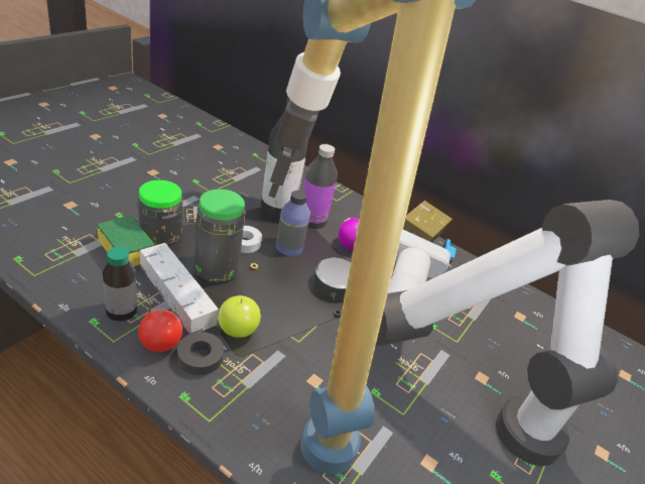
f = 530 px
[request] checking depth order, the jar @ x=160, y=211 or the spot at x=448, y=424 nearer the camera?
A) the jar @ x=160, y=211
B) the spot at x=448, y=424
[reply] B) the spot at x=448, y=424
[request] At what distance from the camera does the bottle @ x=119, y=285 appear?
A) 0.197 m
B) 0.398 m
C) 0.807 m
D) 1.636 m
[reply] C) 0.807 m
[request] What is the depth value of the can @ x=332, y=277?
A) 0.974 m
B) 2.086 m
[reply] A) 0.974 m
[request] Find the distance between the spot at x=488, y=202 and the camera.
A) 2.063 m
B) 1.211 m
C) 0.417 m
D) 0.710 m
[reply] B) 1.211 m
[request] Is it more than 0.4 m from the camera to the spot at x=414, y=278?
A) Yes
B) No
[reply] A) Yes
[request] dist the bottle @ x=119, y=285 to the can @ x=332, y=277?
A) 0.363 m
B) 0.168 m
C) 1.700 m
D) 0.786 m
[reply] A) 0.363 m
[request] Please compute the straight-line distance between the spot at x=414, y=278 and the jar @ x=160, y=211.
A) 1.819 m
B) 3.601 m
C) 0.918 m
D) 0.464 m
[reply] D) 0.464 m
